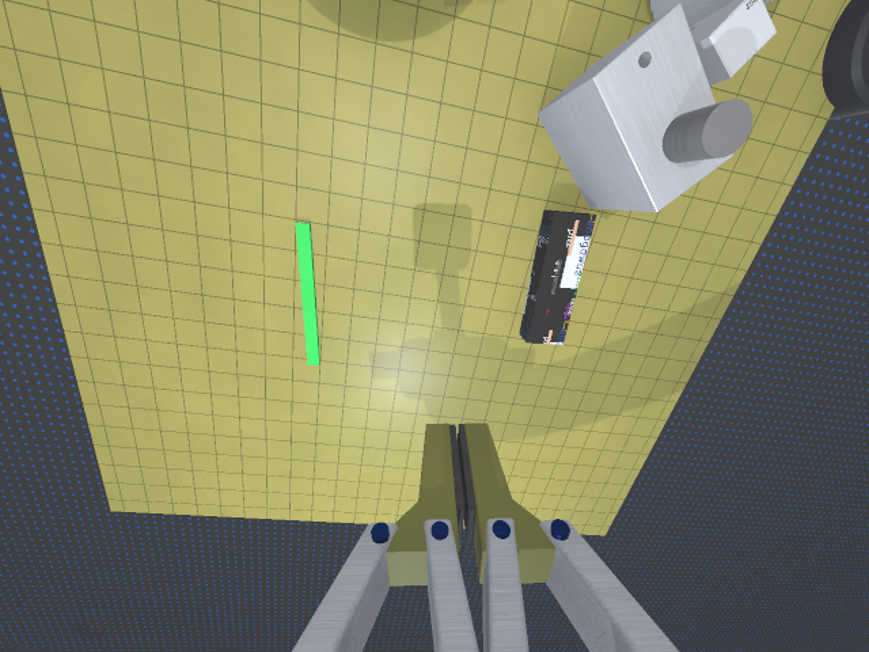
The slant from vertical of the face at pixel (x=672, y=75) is 90°.
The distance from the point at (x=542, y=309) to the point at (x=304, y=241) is 20.0 cm.
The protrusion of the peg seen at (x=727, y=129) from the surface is 2.6 cm.
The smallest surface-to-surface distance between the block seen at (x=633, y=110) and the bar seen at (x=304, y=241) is 18.7 cm.
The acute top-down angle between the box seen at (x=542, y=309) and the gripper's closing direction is 85°.
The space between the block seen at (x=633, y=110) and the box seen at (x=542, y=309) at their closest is 0.6 cm.
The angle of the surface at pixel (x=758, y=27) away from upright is 90°.
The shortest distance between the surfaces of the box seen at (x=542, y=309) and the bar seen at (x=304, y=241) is 18.2 cm.
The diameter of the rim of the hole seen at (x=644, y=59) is 0.7 cm.
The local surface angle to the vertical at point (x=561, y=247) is 90°.
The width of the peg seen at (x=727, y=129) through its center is 2.4 cm.
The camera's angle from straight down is 22°.
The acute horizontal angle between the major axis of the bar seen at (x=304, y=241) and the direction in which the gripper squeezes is 86°.
